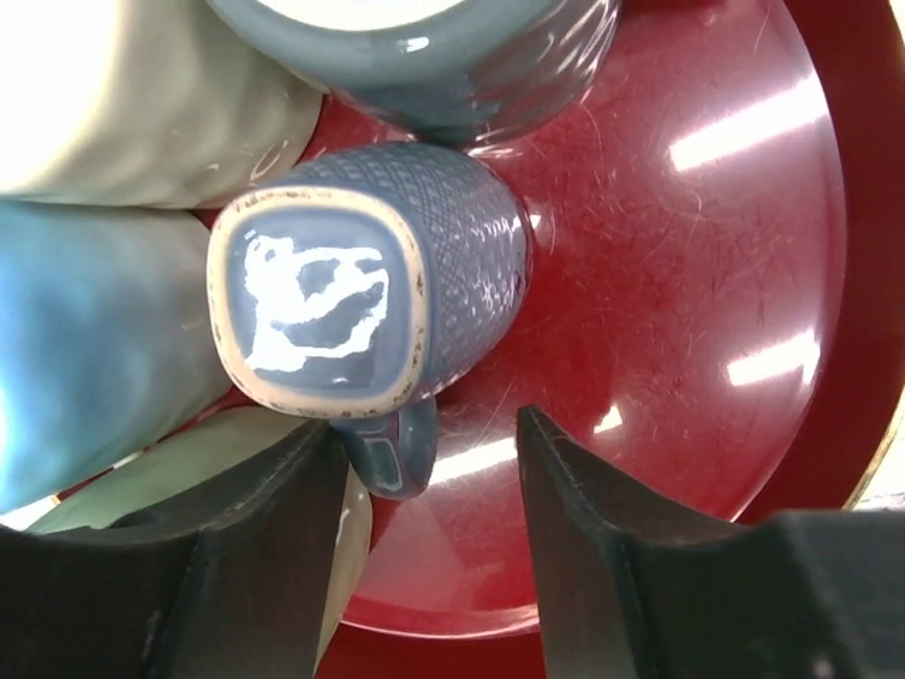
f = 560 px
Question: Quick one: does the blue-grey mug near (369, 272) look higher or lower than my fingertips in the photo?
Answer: The blue-grey mug near (369, 272) is higher in the photo.

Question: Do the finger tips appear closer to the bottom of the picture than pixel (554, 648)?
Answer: No.

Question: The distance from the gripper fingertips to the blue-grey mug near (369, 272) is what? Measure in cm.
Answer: The gap is 6 centimetres.

